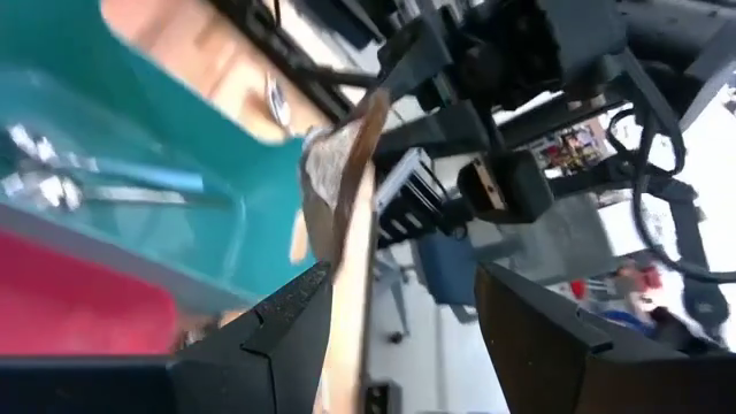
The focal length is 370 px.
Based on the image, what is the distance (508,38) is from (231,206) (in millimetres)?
323

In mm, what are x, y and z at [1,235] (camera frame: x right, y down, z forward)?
(-199, 13, 199)

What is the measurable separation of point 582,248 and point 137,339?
69.57 inches

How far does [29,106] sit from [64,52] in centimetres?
5.1

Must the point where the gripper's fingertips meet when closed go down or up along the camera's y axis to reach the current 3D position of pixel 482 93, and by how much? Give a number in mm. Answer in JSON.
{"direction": "up", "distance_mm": 85}

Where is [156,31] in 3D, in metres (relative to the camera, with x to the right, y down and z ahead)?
(-0.245, -0.205, 0.421)

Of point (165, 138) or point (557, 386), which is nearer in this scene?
point (557, 386)

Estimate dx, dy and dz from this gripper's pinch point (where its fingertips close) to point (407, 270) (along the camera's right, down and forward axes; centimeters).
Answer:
(19.2, 31.3, 195.2)

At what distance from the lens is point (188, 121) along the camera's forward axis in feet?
1.164

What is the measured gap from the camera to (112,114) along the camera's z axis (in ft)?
1.099

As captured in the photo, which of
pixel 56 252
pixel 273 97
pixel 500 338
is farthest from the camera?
pixel 273 97

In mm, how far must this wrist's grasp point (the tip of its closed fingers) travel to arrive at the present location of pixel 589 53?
138

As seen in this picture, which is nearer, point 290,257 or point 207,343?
point 207,343

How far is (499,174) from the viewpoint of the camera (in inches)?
8.99

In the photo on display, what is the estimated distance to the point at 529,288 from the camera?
85mm

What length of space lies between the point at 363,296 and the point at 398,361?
1.547 m

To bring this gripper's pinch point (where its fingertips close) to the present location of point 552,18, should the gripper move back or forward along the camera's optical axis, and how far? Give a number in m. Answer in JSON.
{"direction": "forward", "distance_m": 0.052}

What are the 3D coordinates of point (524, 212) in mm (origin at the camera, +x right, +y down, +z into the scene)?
(91, 1, 219)

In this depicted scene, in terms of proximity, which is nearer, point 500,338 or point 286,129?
point 500,338

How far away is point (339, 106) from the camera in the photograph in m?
0.668

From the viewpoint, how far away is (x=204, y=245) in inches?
14.48

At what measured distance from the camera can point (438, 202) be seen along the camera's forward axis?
86.9 centimetres

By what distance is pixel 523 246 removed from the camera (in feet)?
5.957

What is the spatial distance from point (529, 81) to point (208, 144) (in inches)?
12.02

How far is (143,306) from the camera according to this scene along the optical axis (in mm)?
278

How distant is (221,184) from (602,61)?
362 mm

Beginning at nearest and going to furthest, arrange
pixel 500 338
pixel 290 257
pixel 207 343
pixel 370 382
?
1. pixel 207 343
2. pixel 500 338
3. pixel 290 257
4. pixel 370 382
